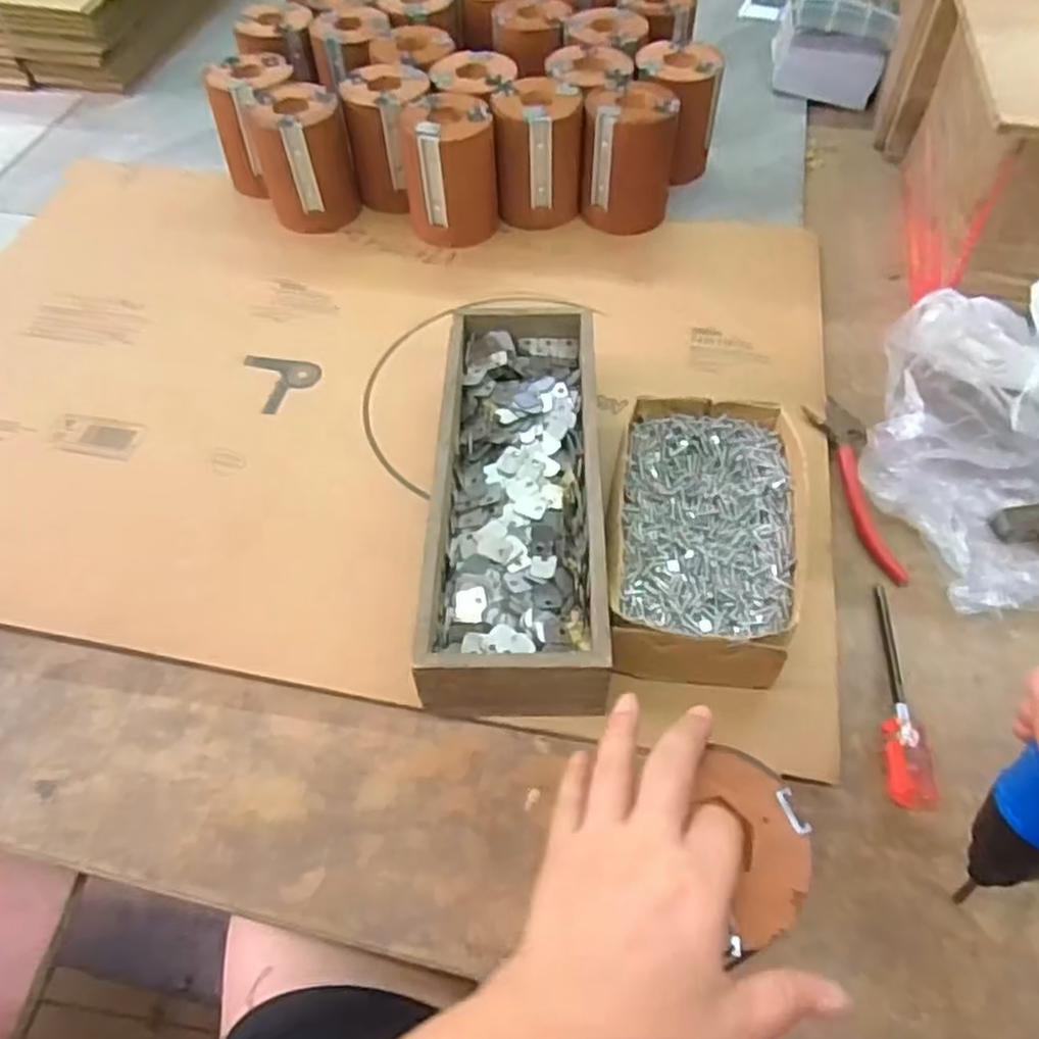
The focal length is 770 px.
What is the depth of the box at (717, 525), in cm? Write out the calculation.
Opposite edges: (709, 399), (709, 686)
True span ≈ 17.3 cm
Apparent span = 686 - 399 = 287 px
Distance from the camera = focal length · true span / apparent span = 770 · 17.3 / 287 = 46.4 cm
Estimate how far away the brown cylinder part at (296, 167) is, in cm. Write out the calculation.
Opposite edges: (286, 82), (323, 234)
True span ≈ 14.0 cm
Apparent span = √((323 - 286)² + (234 - 82)²) = 156 px
Distance from the camera = focal length · true span / apparent span = 770 · 14.0 / 156 = 69.1 cm
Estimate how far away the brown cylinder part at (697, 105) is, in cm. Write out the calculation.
Opposite edges: (659, 40), (700, 176)
True span ≈ 13.2 cm
Apparent span = √((700 - 659)² + (176 - 40)²) = 142 px
Distance from the camera = focal length · true span / apparent span = 770 · 13.2 / 142 = 71.6 cm
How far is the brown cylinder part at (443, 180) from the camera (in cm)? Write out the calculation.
Opposite edges: (445, 92), (454, 248)
True span ≈ 13.7 cm
Apparent span = √((454 - 445)² + (248 - 92)²) = 156 px
Distance from the camera = focal length · true span / apparent span = 770 · 13.7 / 156 = 67.6 cm
